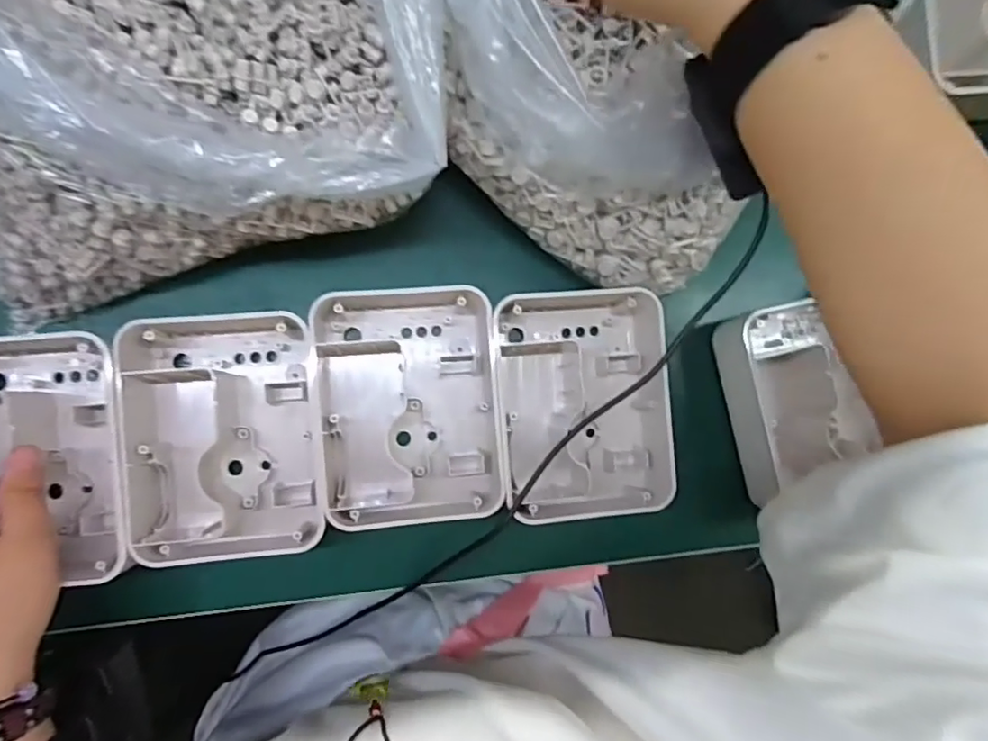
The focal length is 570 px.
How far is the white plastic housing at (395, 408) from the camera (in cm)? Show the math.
Edge pixels: (405, 290), (405, 526)
Real span ~ 13.6 cm
Apparent span = 526 - 290 = 236 px
Distance = focal length * real span / apparent span = 570 * 13.6 / 236 = 32.8 cm
